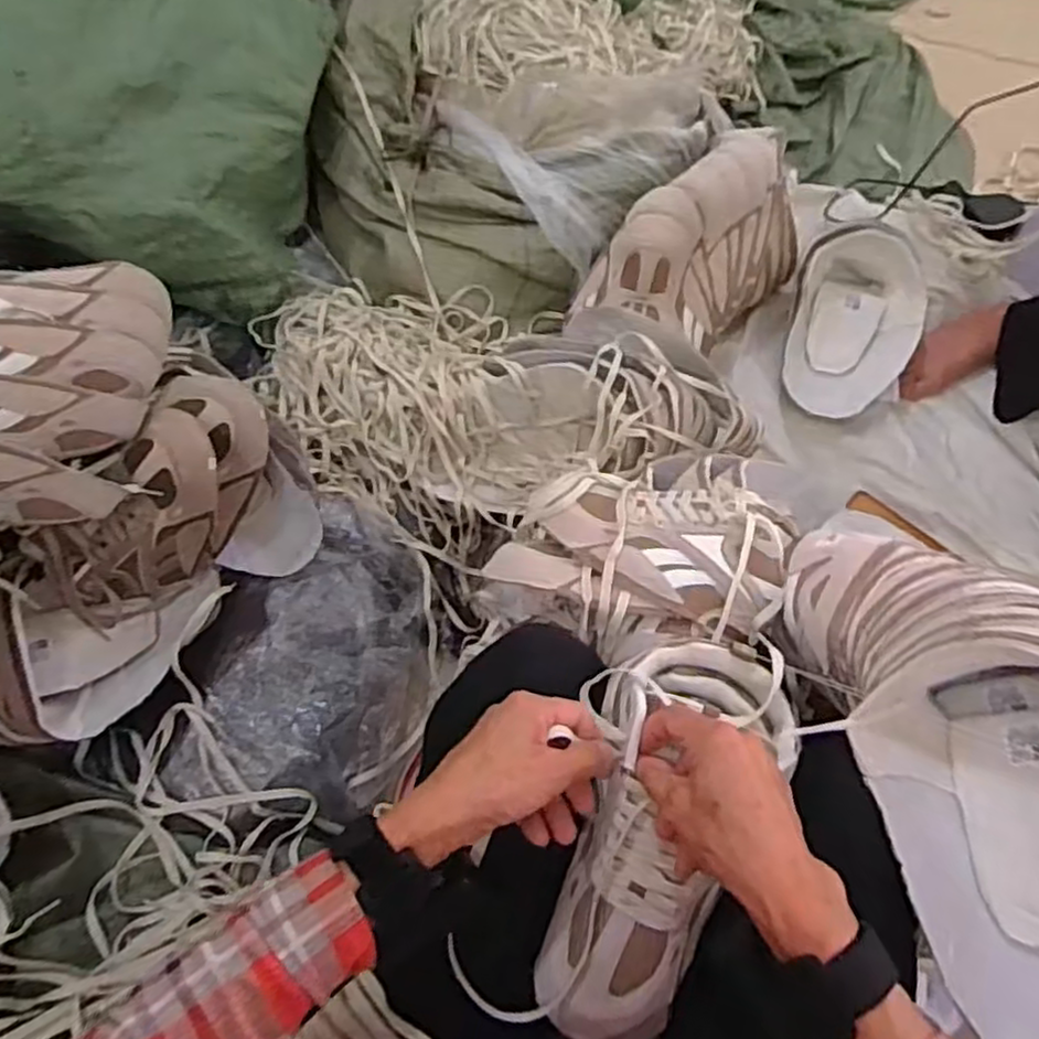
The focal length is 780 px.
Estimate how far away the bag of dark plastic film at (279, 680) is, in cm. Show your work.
Edge pixels: (329, 497), (329, 821)
True size: about 34.4 cm
Size in the image = 821 - 497 = 324 px
Depth = focal length * true size / size in the image = 780 * 34.4 / 324 = 82.8 cm
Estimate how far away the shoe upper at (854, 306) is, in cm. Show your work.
Edge pixels: (878, 219), (838, 419)
True size: about 27.3 cm
Size in the image = sqrt((878 - 838)^2 + (419 - 219)^2) = 204 px
Depth = focal length * true size / size in the image = 780 * 27.3 / 204 = 104.4 cm
